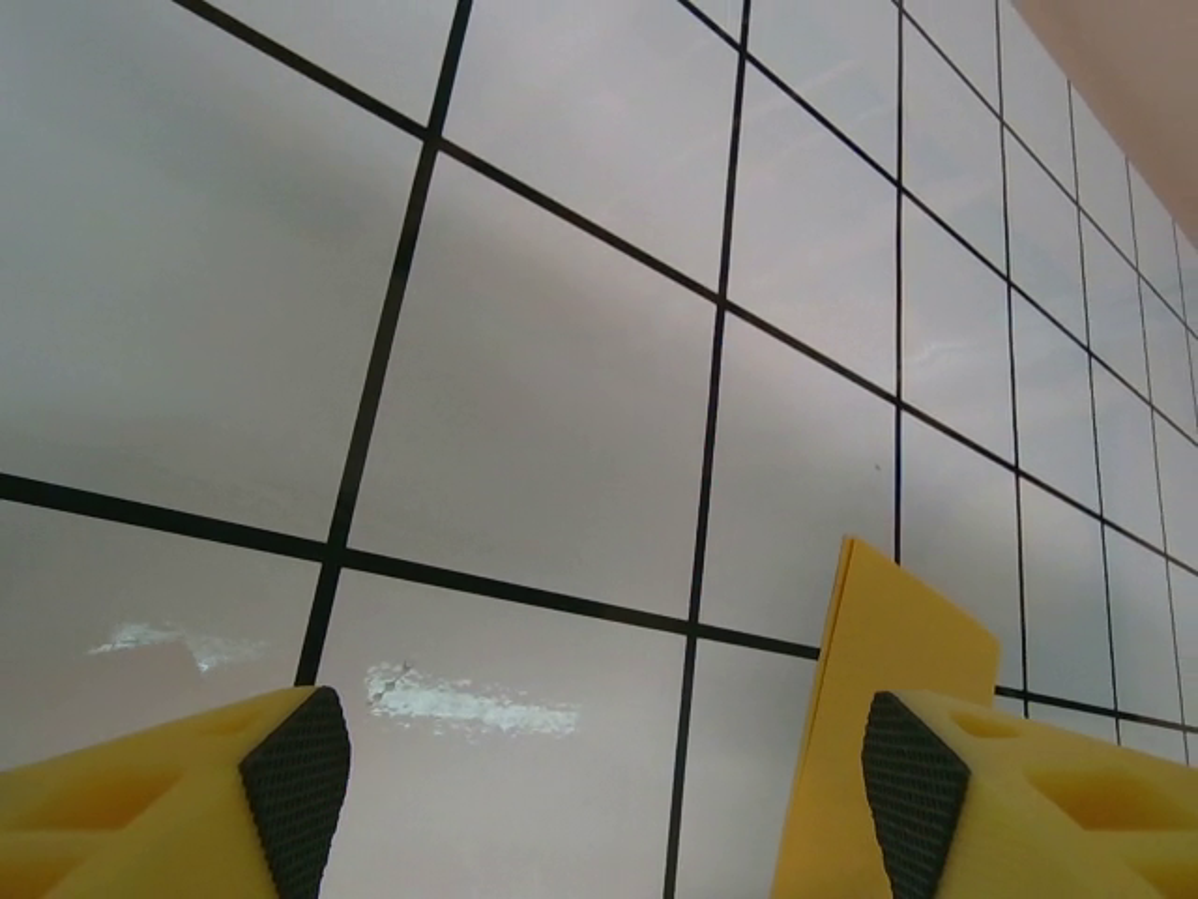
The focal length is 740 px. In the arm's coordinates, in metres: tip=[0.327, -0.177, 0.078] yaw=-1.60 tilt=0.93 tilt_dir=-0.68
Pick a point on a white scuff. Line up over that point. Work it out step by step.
White scuff: at (401, 693)
Going straight down, the gripper lands at: (381, 688)
Offset right in the picture ≈ 0.004 m
Offset up in the picture ≈ -0.002 m
Picture right, in the arm's axes = (cos(yaw), sin(yaw)) = (cos(-1.60), sin(-1.60)) = (-0.029, -1.000)
Picture up, in the arm's axes = (-sin(yaw), cos(yaw)) = (1.000, -0.029)
Move = offset right × picture right + offset up × picture up = 0.004 × (-0.029, -1.000) + (-0.002) × (1.000, -0.029) = (-0.002, -0.004) m
New position = tip + move = (0.327, -0.177) + (-0.002, -0.004) = (0.325, -0.181) m
Length of the move = √((-0.002)² + (-0.004)²) = 0.004 m
Lined up before the move (within 0.02 m)? 0.004 < 0.02, so yes
